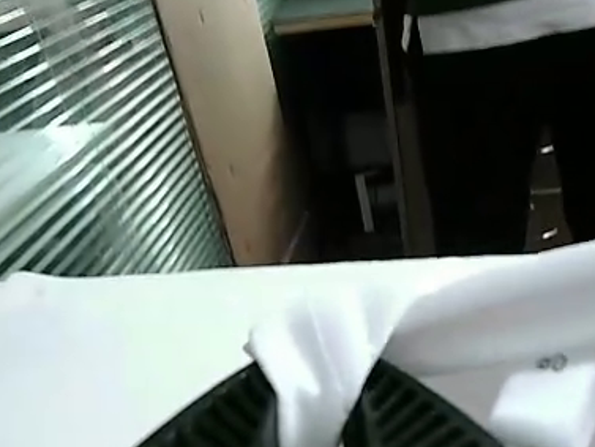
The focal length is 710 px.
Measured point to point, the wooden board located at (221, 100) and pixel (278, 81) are 1.5 feet apart.
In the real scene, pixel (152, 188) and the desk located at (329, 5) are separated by 3.5 feet, point to point.
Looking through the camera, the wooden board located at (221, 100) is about 5.3 feet away.
